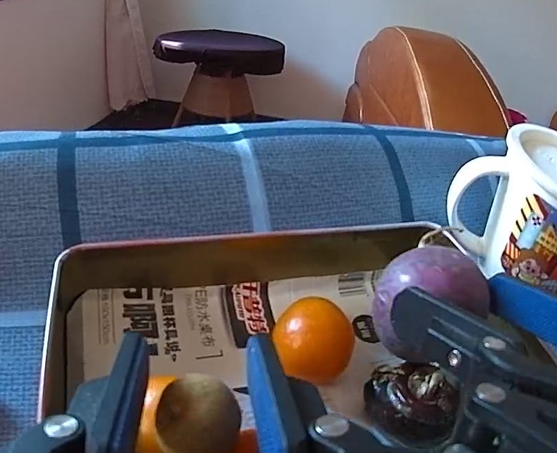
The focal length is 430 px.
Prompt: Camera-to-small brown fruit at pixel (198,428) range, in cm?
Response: 9.9cm

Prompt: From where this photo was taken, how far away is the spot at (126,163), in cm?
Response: 22.4cm

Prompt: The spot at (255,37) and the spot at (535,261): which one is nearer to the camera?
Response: The spot at (535,261)

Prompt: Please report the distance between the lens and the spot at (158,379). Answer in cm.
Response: 13.8cm

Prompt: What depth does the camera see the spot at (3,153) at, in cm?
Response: 20.1cm

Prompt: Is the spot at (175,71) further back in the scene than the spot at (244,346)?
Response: Yes

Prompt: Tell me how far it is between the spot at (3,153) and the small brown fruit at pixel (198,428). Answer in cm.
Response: 19.3cm

